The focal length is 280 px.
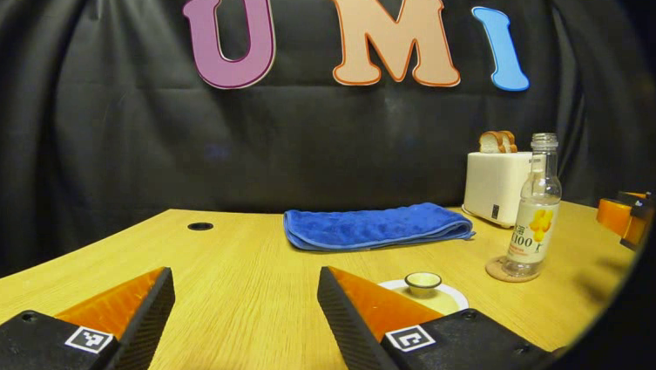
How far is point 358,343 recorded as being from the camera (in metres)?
0.094

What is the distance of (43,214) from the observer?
0.394 meters

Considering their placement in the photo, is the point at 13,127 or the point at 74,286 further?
the point at 13,127

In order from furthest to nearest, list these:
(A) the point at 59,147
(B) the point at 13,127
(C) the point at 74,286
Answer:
(A) the point at 59,147
(B) the point at 13,127
(C) the point at 74,286

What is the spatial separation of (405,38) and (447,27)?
15.7cm

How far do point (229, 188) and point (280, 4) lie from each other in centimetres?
54.5

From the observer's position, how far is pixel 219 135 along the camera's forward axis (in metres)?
0.624

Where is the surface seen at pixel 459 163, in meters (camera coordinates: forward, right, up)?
(0.687, 0.356, 0.051)

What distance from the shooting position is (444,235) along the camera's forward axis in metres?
0.482

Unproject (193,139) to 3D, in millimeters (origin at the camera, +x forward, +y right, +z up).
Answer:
(614, -325, 125)

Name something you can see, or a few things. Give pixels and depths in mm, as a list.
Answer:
- folded blue towel (377,226): 497 mm
- wooden table (246,357): 181 mm

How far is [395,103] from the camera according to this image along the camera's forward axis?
637 millimetres

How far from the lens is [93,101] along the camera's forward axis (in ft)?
1.534

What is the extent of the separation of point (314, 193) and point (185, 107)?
40.1 cm

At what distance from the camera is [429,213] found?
556mm

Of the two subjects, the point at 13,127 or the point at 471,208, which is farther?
the point at 471,208

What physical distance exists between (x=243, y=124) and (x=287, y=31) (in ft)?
0.916

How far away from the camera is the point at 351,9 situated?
0.564 meters
